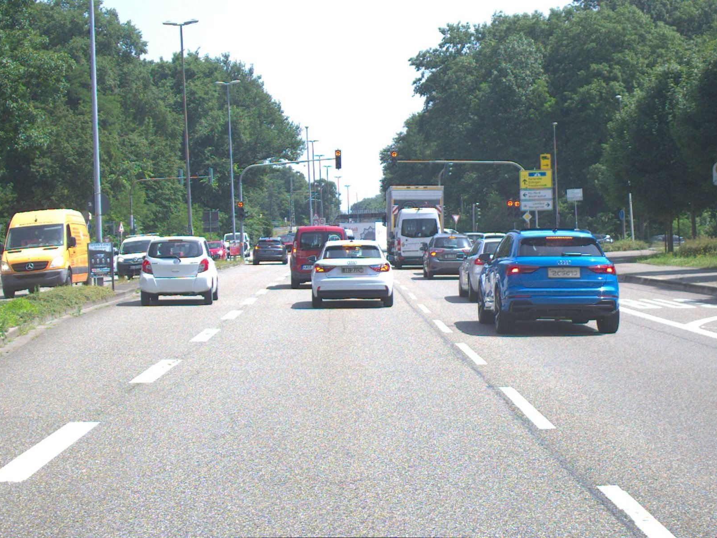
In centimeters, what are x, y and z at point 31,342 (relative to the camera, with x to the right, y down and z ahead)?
(-464, 104, 2176)

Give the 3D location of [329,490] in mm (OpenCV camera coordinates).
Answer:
(-172, 1316, 9181)

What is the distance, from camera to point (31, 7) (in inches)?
2576

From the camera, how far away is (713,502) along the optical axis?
28.2ft

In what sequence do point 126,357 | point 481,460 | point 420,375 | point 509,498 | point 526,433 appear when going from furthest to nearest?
1. point 126,357
2. point 420,375
3. point 526,433
4. point 481,460
5. point 509,498

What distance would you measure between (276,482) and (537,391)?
18.9 ft

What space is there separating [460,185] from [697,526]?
220 ft

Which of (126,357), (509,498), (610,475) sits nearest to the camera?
(509,498)

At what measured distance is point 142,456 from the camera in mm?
10569

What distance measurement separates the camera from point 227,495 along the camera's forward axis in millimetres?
8863

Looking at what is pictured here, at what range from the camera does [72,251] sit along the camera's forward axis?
45460 millimetres

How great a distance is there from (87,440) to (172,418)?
152 cm

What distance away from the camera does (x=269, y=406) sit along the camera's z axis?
13556 millimetres

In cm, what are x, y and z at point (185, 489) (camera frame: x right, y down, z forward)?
(-102, 130, 908)

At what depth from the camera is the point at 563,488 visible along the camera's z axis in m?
9.11

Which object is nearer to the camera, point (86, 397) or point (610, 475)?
point (610, 475)

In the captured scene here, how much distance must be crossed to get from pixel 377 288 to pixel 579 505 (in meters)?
23.1

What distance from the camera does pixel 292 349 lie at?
19898 millimetres

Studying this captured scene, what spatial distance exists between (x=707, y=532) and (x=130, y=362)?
11429 mm

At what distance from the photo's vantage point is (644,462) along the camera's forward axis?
403 inches

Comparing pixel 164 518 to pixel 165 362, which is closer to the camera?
pixel 164 518

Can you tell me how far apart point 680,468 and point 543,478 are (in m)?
0.96

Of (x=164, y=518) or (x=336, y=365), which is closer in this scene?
(x=164, y=518)
